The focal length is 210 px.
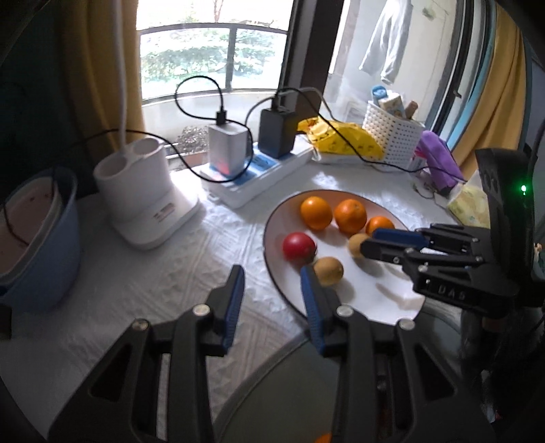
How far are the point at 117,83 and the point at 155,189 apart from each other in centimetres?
13.1

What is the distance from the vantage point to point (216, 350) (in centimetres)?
6.6

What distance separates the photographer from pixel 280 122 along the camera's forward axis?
0.247m

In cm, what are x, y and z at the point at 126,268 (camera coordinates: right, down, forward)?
(-14.3, 4.8, 16.6)

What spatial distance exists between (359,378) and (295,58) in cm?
42.8

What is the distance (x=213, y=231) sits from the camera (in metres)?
0.218

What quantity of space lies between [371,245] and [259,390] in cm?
15.2

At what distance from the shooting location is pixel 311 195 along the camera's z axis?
0.785 ft

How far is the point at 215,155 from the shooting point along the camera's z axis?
238mm

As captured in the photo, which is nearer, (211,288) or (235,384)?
(235,384)

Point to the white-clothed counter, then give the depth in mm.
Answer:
(153, 290), 159 mm

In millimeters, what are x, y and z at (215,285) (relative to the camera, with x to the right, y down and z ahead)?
(-49, 58, 176)

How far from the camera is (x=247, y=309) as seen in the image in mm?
165

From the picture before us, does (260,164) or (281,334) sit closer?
(281,334)

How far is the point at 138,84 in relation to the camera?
6.48 inches

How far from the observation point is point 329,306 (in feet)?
0.265

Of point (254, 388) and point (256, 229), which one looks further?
point (256, 229)
